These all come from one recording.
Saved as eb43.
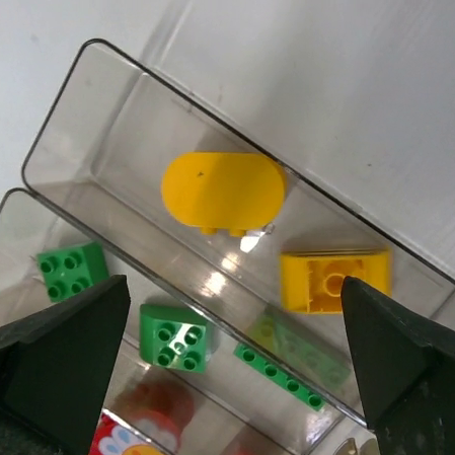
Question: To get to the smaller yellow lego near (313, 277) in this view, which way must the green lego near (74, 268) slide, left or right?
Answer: Right.

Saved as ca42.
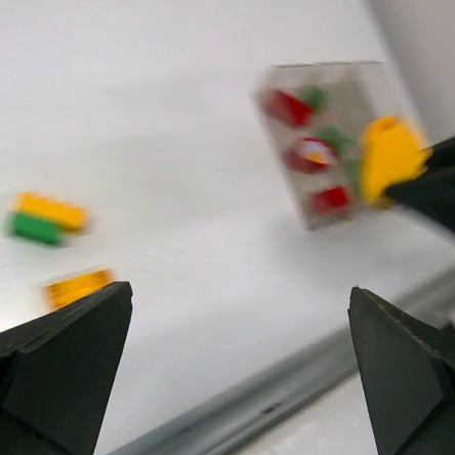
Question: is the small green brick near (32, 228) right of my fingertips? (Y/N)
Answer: N.

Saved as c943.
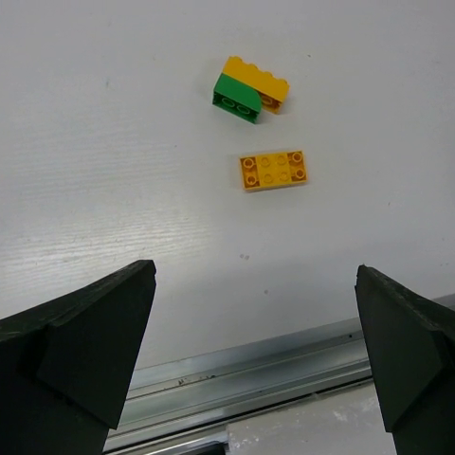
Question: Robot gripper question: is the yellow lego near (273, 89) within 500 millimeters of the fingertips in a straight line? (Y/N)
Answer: Y.

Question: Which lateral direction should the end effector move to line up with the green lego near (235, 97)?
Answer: Left.

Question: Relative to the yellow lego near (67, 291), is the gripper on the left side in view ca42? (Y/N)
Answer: N.

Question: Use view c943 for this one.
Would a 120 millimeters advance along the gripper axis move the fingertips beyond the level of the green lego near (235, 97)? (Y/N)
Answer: N.

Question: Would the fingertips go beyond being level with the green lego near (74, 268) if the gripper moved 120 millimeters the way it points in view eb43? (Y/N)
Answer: Y.

